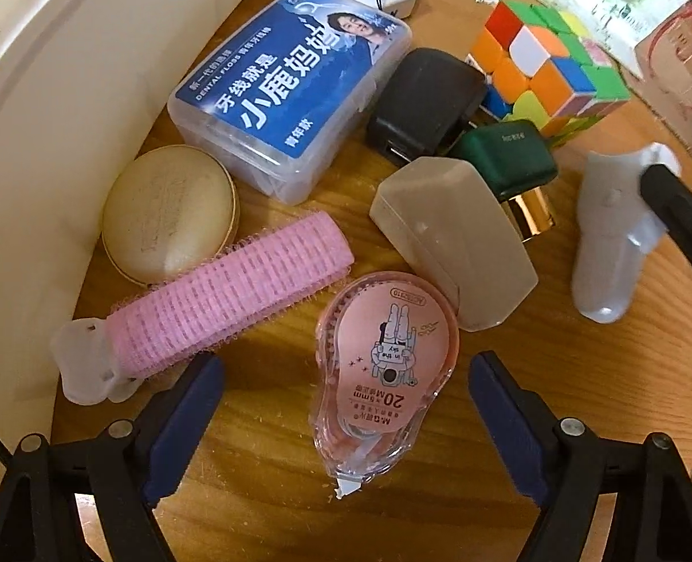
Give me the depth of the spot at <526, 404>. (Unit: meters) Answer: Maybe 0.080m.
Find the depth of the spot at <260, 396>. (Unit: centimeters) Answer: The spot at <260, 396> sits about 11.8cm away.
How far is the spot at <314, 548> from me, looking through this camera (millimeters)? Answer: About 111mm.
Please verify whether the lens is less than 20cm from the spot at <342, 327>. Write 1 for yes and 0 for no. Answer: 1
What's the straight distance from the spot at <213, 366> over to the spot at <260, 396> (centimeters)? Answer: It's about 2.3cm.
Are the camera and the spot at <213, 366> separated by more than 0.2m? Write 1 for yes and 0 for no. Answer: 0
